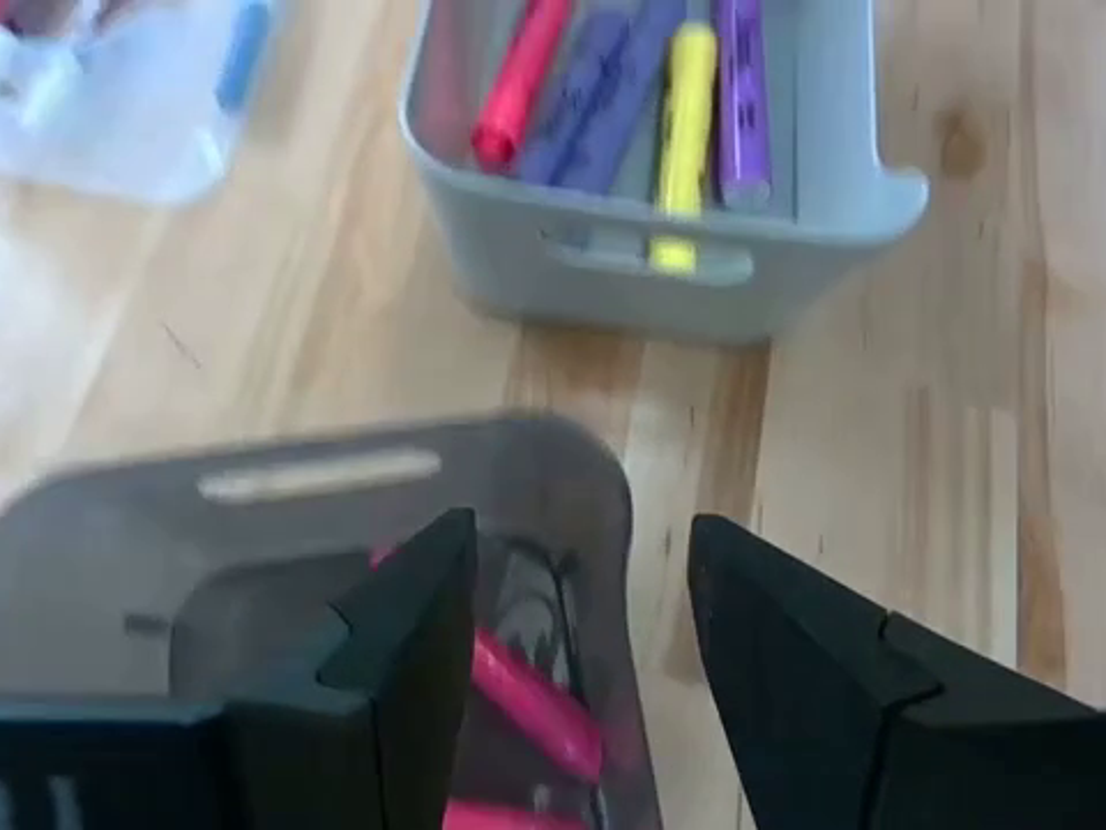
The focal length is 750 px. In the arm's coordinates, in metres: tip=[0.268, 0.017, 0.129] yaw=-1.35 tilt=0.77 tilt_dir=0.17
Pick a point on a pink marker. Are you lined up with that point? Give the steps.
Pink marker: at (526, 706)
Spot straight below the gripper: (546, 660)
Offset right in the picture ≈ -0.006 m
Offset up in the picture ≈ -0.014 m
Picture right, in the arm's axes = (cos(yaw), sin(yaw)) = (cos(-1.35), sin(-1.35)) = (0.219, -0.976)
Picture up, in the arm's axes = (-sin(yaw), cos(yaw)) = (0.976, 0.219)
Move = offset right × picture right + offset up × picture up = -0.006 × (0.219, -0.976) + (-0.014) × (0.976, 0.219) = (-0.015, 0.003) m
Target = tip + move = (0.268, 0.017) + (-0.015, 0.003) = (0.253, 0.020) m
Distance to move = √((-0.015)² + 0.003²) = 0.015 m
Lined up (within 0.02 m)? 0.015 < 0.02, so yes
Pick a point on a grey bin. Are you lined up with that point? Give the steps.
Grey bin: at (676, 231)
Spot straight below the gripper: (546, 660)
Offset right in the picture ≈ 0.029 m
Offset up in the picture ≈ 0.096 m
Picture right, in the arm's axes = (cos(yaw), sin(yaw)) = (cos(-1.35), sin(-1.35)) = (0.219, -0.976)
Picture up, in the arm's axes = (-sin(yaw), cos(yaw)) = (0.976, 0.219)
Move = offset right × picture right + offset up × picture up = 0.029 × (0.219, -0.976) + 0.096 × (0.976, 0.219) = (0.100, -0.007) m
Target = tip + move = (0.268, 0.017) + (0.100, -0.007) = (0.368, 0.010) m
Distance to move = √(0.100² + (-0.007)²) = 0.100 m
Lined up (within 0.02 m)? 0.100 ≥ 0.02, so no
